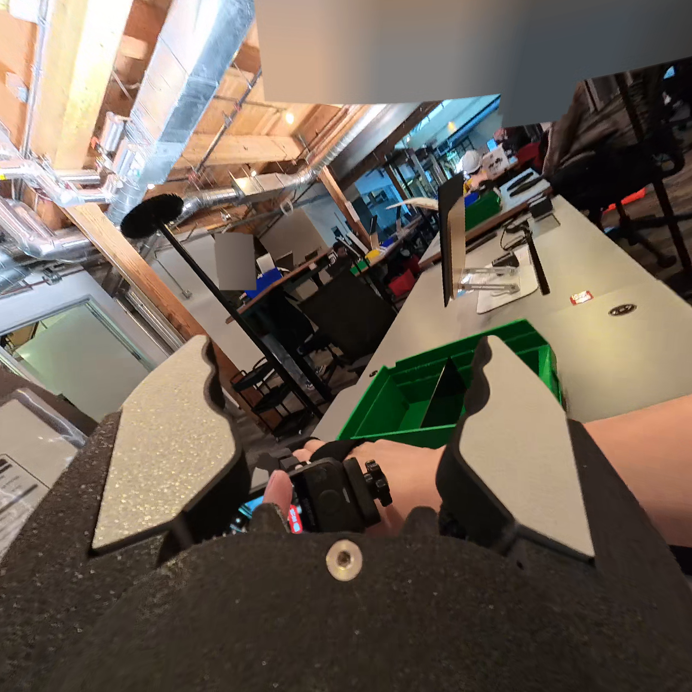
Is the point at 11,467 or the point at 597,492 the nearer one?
the point at 597,492

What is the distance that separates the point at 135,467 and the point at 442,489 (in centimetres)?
7.1

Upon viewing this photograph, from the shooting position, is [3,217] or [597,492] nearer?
[597,492]

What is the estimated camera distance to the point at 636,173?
144.8 centimetres

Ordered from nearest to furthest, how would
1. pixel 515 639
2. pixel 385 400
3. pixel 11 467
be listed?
pixel 515 639, pixel 11 467, pixel 385 400

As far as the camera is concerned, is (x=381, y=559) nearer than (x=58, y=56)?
Yes

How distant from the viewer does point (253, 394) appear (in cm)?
317.5

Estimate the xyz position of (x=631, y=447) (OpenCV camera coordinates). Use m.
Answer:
(0.166, 0.059, 0.173)

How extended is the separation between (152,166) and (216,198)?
169.7cm

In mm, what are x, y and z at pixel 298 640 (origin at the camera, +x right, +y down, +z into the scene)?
(-6, 40, 41)

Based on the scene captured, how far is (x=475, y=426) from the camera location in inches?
3.09

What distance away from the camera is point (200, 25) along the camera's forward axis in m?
1.89

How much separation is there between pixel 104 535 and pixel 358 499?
0.369ft

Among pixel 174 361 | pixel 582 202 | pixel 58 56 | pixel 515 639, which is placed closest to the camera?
pixel 515 639

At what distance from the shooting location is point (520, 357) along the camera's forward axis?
47.0 cm

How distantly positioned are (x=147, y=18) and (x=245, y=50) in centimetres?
114.7

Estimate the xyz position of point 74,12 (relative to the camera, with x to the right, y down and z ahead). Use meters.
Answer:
(-1.514, -1.861, 1.725)

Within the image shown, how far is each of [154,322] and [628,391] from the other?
5207mm

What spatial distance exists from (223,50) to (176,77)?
37.7 centimetres

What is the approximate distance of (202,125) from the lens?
3931 mm

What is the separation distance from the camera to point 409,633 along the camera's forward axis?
0.04 meters

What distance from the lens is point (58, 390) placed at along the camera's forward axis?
3.69m

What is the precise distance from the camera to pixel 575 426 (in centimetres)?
7.9
